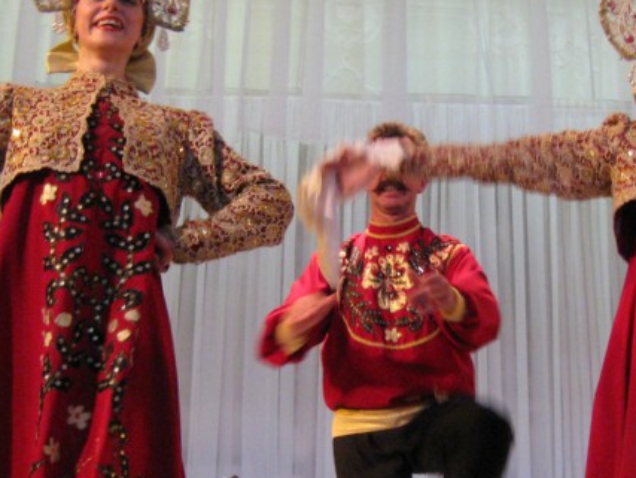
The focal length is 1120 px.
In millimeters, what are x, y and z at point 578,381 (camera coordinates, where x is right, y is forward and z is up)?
(758, 3204, -416)

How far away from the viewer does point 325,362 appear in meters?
2.43

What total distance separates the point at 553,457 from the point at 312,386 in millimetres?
720

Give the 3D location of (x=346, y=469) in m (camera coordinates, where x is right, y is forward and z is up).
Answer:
(0.06, 2.32, -0.48)

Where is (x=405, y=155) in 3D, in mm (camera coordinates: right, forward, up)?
(173, 2207, 164)

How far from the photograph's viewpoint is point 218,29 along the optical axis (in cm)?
329

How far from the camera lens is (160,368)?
6.55ft

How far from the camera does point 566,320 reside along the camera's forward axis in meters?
3.25

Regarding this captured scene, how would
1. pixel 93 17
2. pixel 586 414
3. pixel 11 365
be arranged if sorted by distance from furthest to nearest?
pixel 586 414
pixel 93 17
pixel 11 365

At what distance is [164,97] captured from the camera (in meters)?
3.26

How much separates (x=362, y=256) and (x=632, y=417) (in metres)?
0.76

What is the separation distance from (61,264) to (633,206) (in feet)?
3.56

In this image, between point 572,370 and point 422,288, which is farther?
point 572,370

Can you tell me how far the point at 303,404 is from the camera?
319 centimetres

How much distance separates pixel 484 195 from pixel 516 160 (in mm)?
1129

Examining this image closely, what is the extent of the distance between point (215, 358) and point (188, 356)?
0.24ft

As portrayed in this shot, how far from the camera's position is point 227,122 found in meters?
3.24

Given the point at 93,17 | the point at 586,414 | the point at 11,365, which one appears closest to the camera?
the point at 11,365

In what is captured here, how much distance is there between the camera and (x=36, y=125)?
7.04 feet

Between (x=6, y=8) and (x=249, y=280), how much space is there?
1.08 m

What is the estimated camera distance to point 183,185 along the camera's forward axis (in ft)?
7.48

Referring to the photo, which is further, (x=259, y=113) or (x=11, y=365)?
(x=259, y=113)
